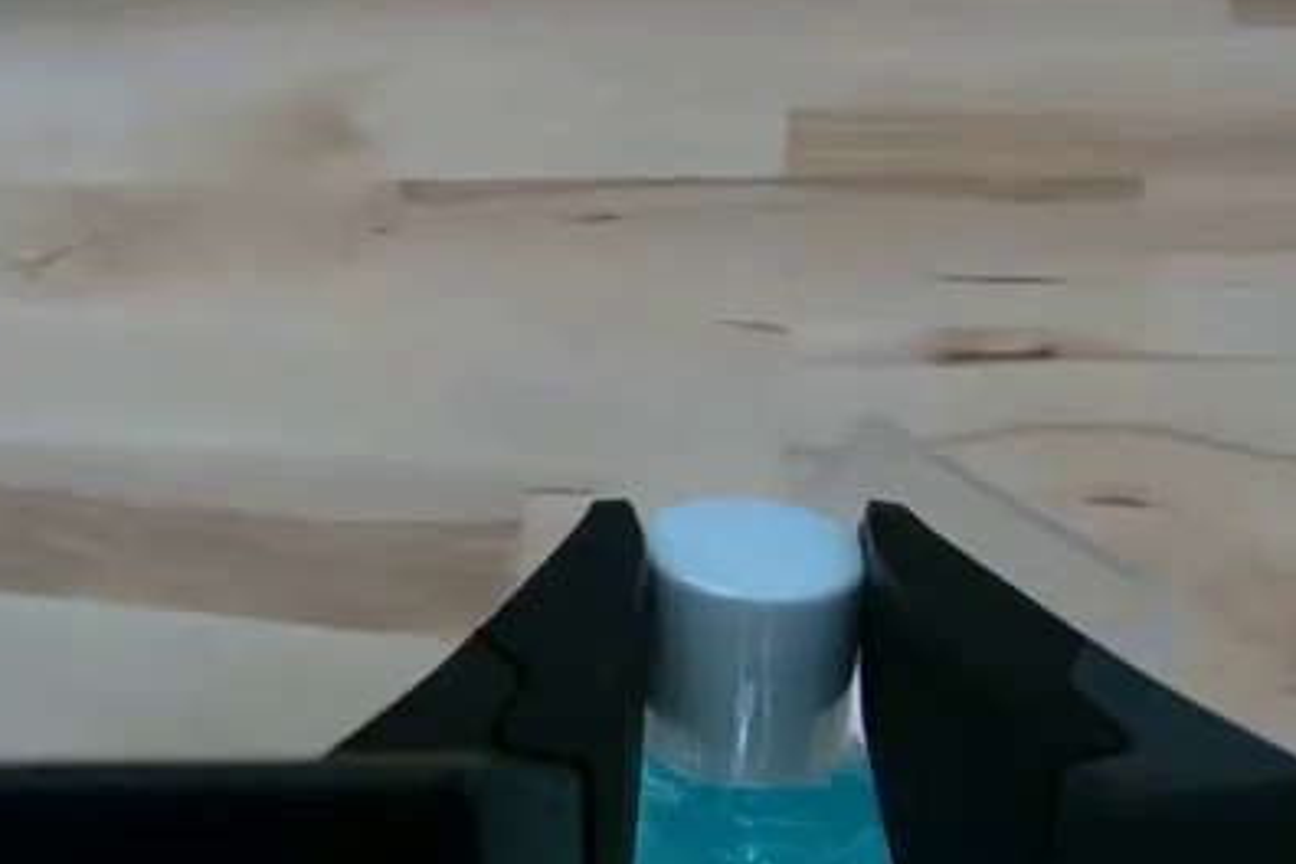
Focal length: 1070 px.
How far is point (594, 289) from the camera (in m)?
0.289
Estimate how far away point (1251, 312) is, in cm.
25.0
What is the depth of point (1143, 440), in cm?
24.3
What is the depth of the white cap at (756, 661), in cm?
10.0
